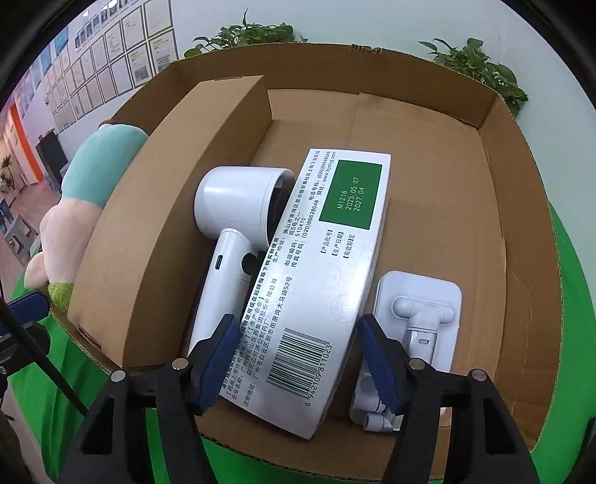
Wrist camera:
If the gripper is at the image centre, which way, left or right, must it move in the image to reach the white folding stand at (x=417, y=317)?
right
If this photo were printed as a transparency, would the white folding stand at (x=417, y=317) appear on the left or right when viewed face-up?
right
